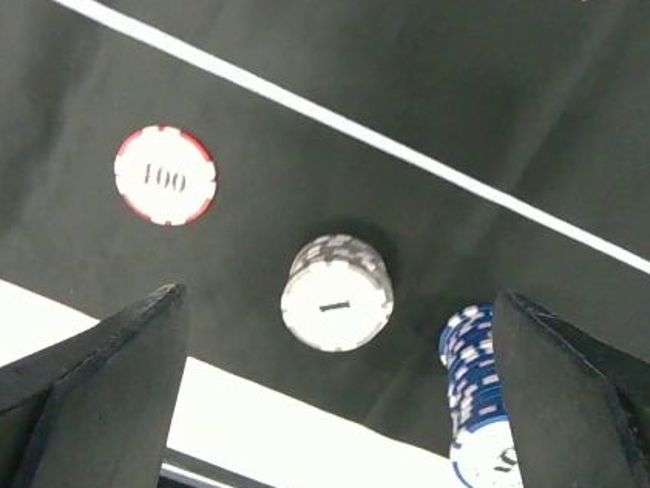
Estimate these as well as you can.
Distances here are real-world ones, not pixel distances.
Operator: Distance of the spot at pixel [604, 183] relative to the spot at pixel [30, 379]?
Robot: 20.8 cm
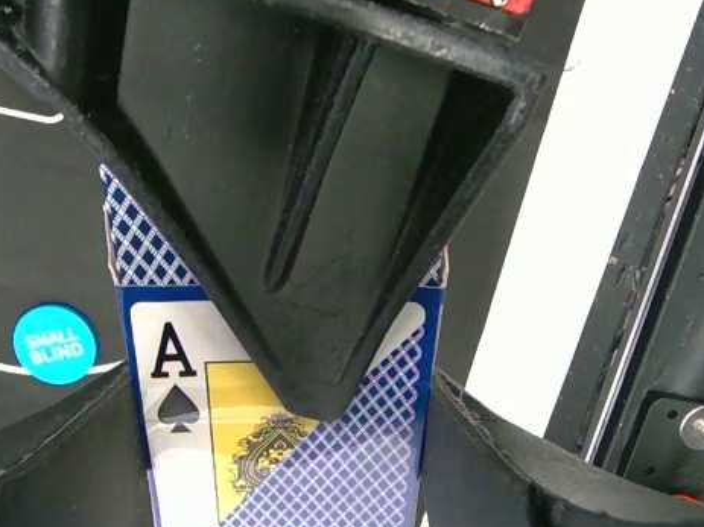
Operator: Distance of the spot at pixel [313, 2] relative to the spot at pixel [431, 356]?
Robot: 7.4 cm
